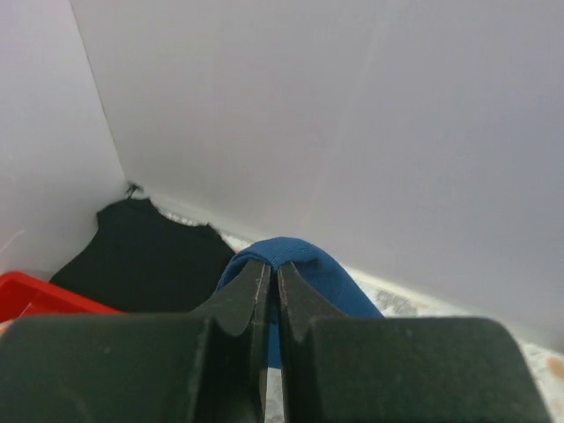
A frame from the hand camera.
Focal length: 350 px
Operator: Tell me the distance from the viewpoint to point 427,188.
1) 23.7cm
2) 48.5cm
3) 16.6cm
4) 33.9cm
Robot: 2) 48.5cm
Operator: Point 163,134 is how far from the camera?
1) 23.7cm
2) 36.9cm
3) 57.3cm
Robot: 3) 57.3cm
Operator: Check if point 434,102 is closer to camera than point 104,302.
1) No
2) Yes
Robot: 2) Yes
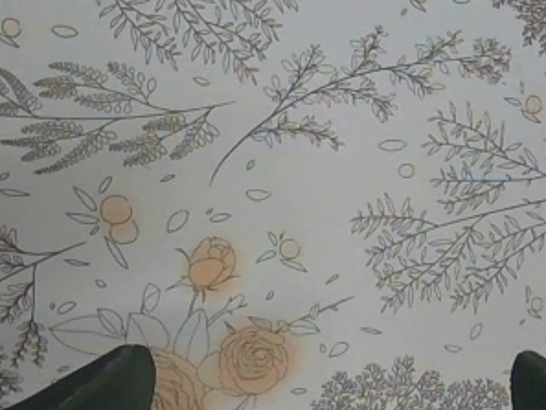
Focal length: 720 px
Operator: Tell me the distance from the viewpoint to point 208,19.
1) 46.9cm
2) 26.2cm
3) 14.7cm
Robot: 2) 26.2cm
Operator: Point 260,274 is how far from the camera?
1) 53.5cm
2) 26.8cm
3) 13.4cm
Robot: 2) 26.8cm
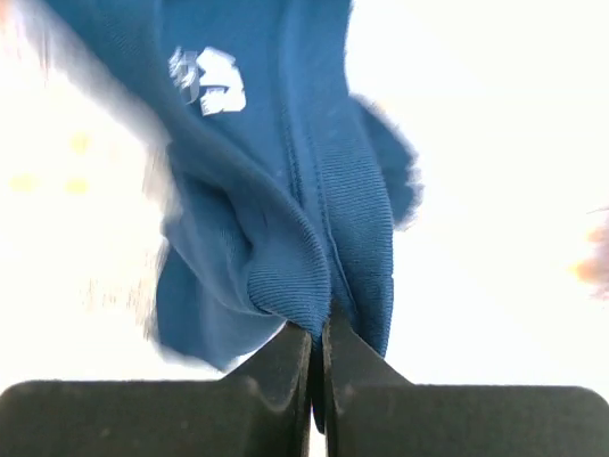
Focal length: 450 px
Operator: Tell me the distance from the viewpoint to point 443,19.
1) 32.8cm
2) 47.6cm
3) 15.6cm
4) 22.6cm
Robot: 2) 47.6cm
Operator: Point 252,278 is how far from the camera?
1) 12.6cm
2) 7.0cm
Robot: 1) 12.6cm
